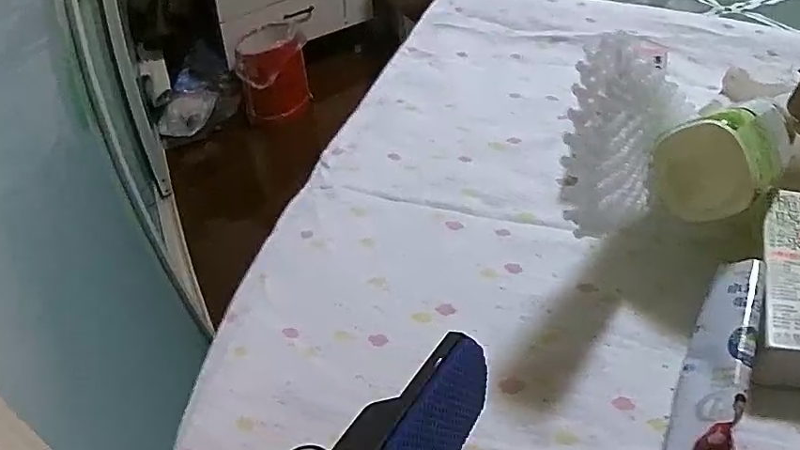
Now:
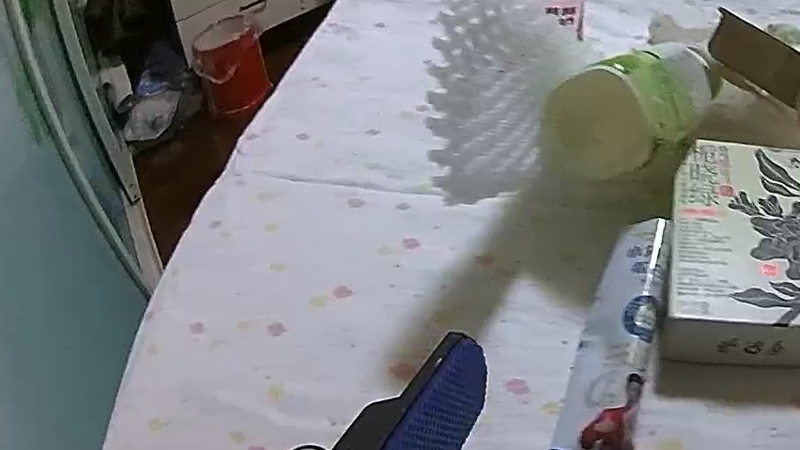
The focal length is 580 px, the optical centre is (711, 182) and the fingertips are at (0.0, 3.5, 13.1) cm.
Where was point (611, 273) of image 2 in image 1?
[712, 306]
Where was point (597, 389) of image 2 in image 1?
[707, 406]
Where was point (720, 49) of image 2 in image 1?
[798, 107]
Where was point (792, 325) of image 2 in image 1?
out of view
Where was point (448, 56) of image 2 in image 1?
[584, 103]
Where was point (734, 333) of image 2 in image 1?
out of view
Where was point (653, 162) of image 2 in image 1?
[750, 210]
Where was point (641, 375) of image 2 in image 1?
[745, 395]
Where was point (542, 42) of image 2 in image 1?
[655, 94]
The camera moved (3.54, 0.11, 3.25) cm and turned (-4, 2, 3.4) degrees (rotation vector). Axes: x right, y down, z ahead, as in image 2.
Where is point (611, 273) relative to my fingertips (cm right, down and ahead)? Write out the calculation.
Match in image 1: (712, 306)
Lens distortion: small
Corrected for the turn = (712, 306) rotated by (4, -2, -3.4) degrees = (698, 265)
Disparity in x = 698 - 611 = 87 px
Pixels from centre = 698 - 711 = -13 px
Depth = (focal length * move right - pixels from centre * move ahead) / disparity = (580 * 3.54 - (-13) * 3.25) / 87 = (2053.2 - (-42.25)) / 87 = 2095.45 / 87 = 24.1 cm
Right of the camera = (x - centre x) * depth / focal length = (611 - 711) * 24.1 / 580 = -4.2 cm
Down from the camera = (y - centre y) * depth / focal length = (273 - 182) * 24.1 / 580 = 3.8 cm
Offset = (right, down, depth) - fingertips = (-4.2, 3.8, 24.1) - (0.0, 3.5, 13.1) = (-4.2, 0.3, 11.0) cm
Between the fingers? no
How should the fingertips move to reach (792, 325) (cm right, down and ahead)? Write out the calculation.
Match in image 1: out of view, so can't triangulate
Depth by eye: about 22.3 cm
Right of the camera: about 3.2 cm
Down from the camera: about 5.7 cm
Offset = (right, down, depth) - fingertips = (3.2, 5.7, 22.3) - (0.0, 3.5, 13.1) = (3.2, 2.2, 9.2) cm
Between the fingers? no
